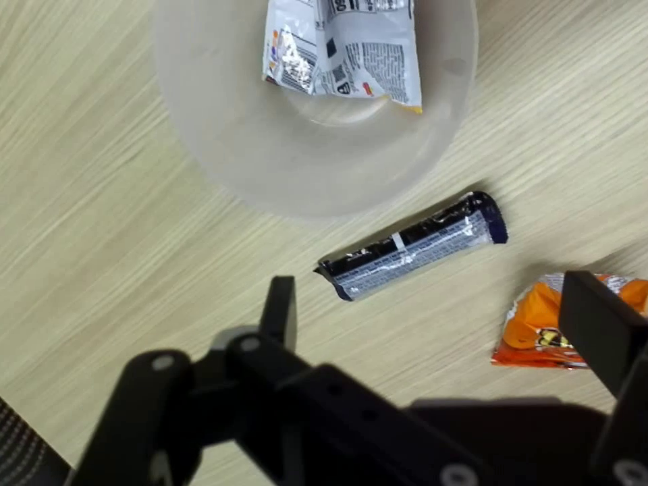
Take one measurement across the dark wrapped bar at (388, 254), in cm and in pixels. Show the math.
True size ≈ 15.3 cm
Edges: (326, 278), (500, 212)
Apparent size = sqrt((500 - 326)^2 + (278 - 212)^2) = 186 px
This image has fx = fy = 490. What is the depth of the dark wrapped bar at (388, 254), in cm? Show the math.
Distance = focal length * true size / apparent size = 490 * 15.3 / 186 = 40.3 cm
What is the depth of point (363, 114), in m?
0.382
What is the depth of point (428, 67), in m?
0.346
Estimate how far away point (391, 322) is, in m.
0.447
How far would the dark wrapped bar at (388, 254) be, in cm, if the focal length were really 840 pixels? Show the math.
Distance = focal length * true size / apparent size = 840 * 15.3 / 186 = 69.1 cm
